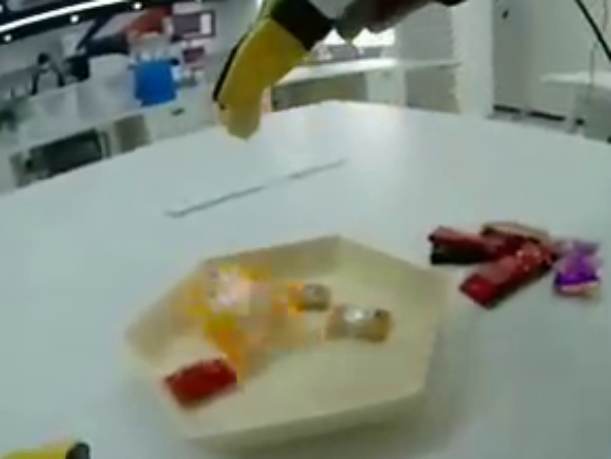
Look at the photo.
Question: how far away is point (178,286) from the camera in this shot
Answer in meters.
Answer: ~0.331 meters

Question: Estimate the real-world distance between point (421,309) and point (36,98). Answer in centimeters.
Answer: ~241.5 centimeters

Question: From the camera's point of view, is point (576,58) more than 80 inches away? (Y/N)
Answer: Y

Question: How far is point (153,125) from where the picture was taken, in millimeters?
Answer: ~2365 millimeters

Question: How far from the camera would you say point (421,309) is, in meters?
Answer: ~0.306 meters

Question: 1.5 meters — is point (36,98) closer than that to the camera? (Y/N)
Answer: N

